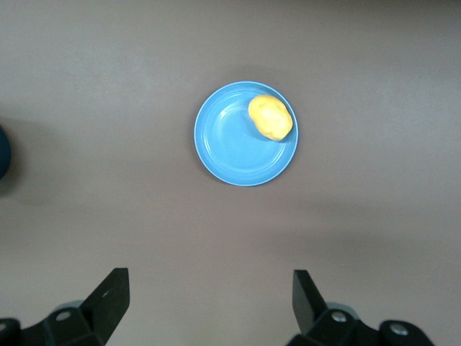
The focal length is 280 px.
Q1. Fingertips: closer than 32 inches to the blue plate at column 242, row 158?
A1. Yes.

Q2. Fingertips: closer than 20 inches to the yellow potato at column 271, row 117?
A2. Yes.

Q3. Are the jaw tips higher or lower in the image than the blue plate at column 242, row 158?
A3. Lower.

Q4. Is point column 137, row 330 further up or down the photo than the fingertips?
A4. Down.

